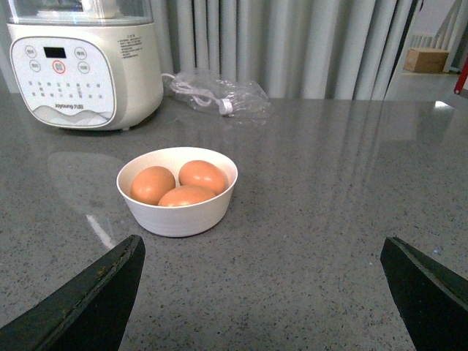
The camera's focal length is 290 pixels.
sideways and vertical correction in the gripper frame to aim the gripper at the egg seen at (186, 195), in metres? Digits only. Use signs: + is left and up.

[0.052, -0.075]

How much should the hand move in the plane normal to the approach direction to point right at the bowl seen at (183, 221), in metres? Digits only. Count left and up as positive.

[0.053, -0.090]

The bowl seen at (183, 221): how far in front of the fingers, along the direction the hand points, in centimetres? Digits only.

12.7

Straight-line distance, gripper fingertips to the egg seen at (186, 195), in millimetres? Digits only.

171

